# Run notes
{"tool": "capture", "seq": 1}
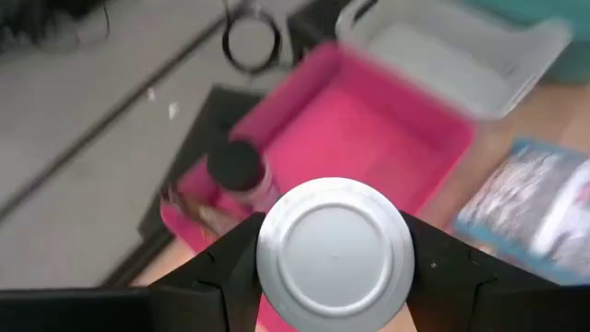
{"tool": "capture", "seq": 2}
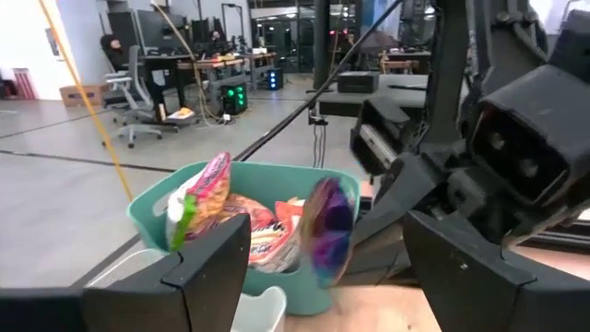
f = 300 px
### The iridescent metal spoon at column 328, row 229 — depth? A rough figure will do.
Roughly 135 millimeters.

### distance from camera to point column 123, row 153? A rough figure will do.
Roughly 3290 millimeters.

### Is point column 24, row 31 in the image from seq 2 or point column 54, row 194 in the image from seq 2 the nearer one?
Point column 54, row 194 in the image from seq 2 is nearer.

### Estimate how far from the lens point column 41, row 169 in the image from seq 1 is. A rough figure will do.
Maybe 1394 millimeters.

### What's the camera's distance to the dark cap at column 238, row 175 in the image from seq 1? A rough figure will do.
The camera is 229 millimeters from the dark cap at column 238, row 175 in the image from seq 1.

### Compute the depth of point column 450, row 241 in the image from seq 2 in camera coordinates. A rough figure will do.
The camera is 79 millimeters from point column 450, row 241 in the image from seq 2.

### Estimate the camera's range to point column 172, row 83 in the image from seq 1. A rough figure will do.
1504 millimeters.

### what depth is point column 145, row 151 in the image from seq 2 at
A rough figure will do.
Roughly 3339 millimeters from the viewpoint.

